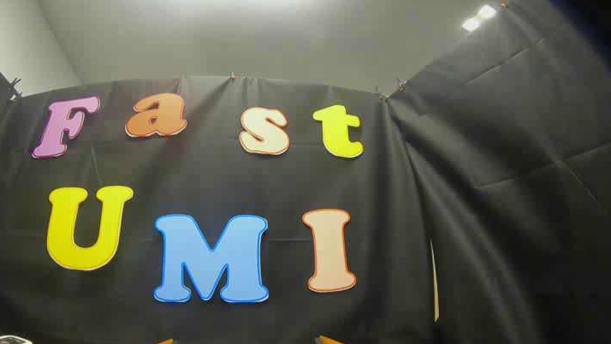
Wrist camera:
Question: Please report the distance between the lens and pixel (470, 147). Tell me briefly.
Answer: Approximately 877mm.

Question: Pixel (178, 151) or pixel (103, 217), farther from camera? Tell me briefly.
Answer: Probably pixel (178, 151).

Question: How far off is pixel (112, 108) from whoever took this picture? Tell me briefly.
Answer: Depth: 887mm.

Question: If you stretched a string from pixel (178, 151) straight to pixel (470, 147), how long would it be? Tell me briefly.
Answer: Approximately 1032mm.

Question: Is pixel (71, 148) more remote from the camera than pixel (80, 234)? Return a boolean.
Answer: true

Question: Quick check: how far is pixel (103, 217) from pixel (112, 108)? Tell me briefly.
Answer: The distance is about 533mm.

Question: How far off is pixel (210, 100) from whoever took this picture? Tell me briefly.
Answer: 1010mm or so.

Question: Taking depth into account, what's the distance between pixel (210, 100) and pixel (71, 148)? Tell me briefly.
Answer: Looks like 587mm.

